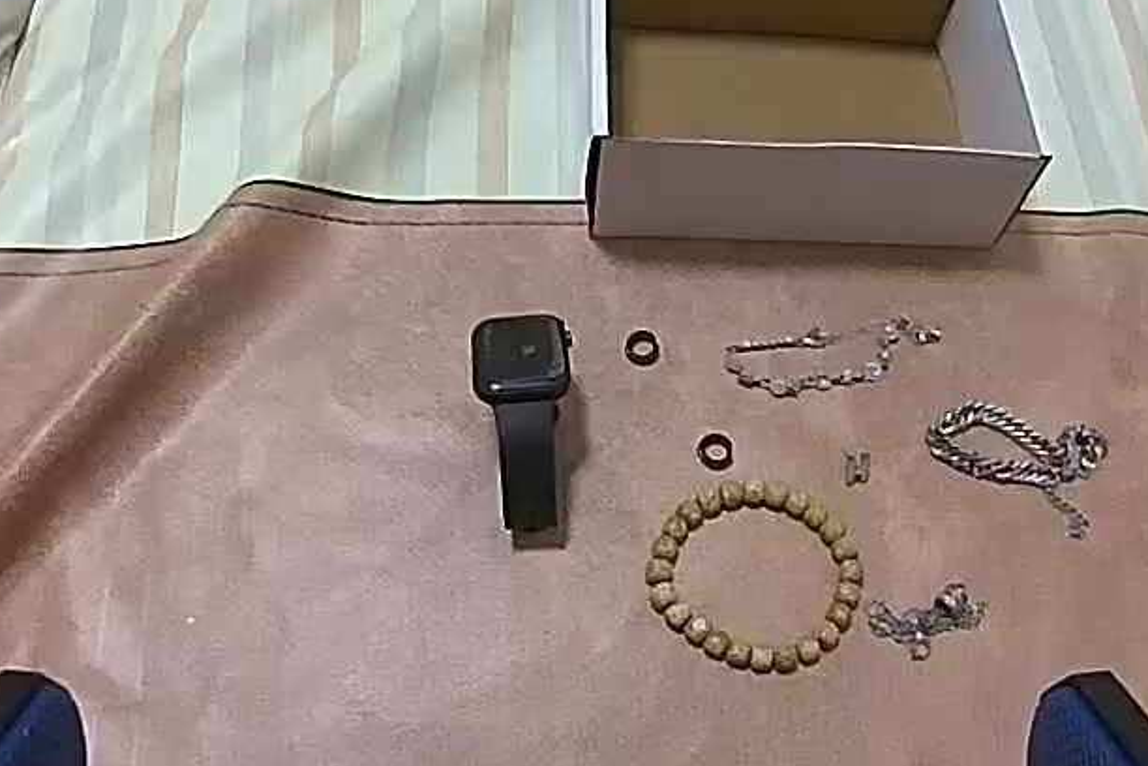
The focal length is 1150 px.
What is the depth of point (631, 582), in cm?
41.4
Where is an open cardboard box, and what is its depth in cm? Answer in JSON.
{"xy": [805, 186], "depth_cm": 44.1}
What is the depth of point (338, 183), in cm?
47.3
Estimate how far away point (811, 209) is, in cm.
45.8
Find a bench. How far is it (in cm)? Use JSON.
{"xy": [355, 759], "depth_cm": 38.3}
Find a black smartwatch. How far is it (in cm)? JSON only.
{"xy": [524, 412], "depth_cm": 39.5}
